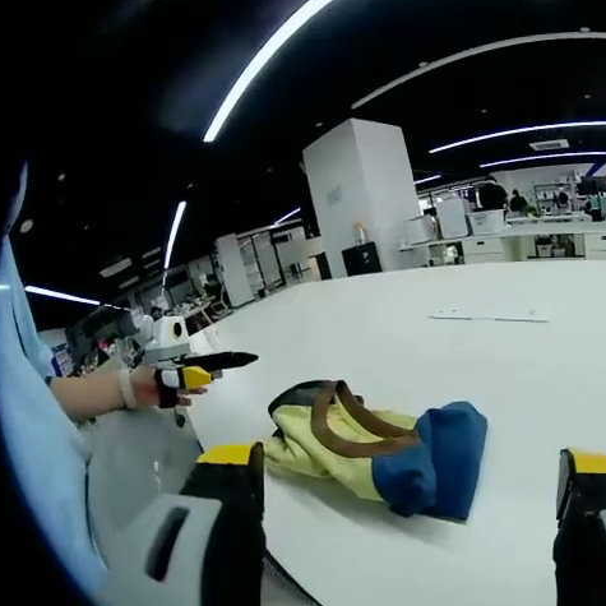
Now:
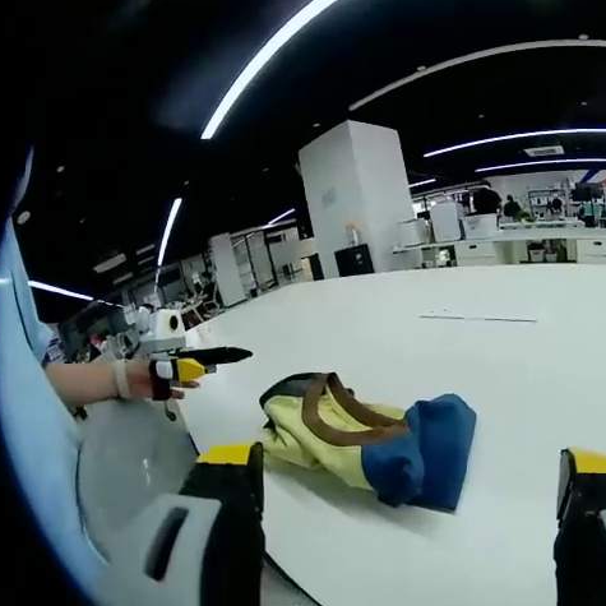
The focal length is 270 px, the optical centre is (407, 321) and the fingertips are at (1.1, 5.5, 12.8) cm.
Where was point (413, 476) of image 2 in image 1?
[425, 489]
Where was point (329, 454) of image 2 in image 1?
[339, 466]
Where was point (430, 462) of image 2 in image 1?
[442, 471]
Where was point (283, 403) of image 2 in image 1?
[292, 413]
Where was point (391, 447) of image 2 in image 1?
[401, 458]
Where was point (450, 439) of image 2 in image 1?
[462, 446]
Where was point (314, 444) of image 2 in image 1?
[324, 455]
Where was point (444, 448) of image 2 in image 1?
[456, 455]
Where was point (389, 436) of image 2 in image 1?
[400, 447]
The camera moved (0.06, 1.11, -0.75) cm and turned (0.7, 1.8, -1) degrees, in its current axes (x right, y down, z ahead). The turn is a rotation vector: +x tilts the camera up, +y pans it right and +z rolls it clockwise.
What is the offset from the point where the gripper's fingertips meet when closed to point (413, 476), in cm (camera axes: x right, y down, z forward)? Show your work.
In image 1: (425, 489)
Lens distortion: too large to triangulate
Depth by eye: about 19.4 cm
Right of the camera: about 0.5 cm
Down from the camera: about 12.7 cm
From the fingertips = (right, down, depth) - fingertips = (0.5, 12.7, 19.4) - (1.1, 5.5, 12.8) = (-0.6, 7.2, 6.6) cm
Between the fingers? no
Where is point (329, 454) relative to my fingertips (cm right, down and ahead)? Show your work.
In image 1: (339, 466)
Lens distortion: too large to triangulate
Depth by eye: about 22.8 cm
Right of the camera: about -7.4 cm
Down from the camera: about 12.7 cm
From the fingertips = (right, down, depth) - fingertips = (-7.4, 12.7, 22.8) - (1.1, 5.5, 12.8) = (-8.5, 7.2, 10.0) cm
Between the fingers? no
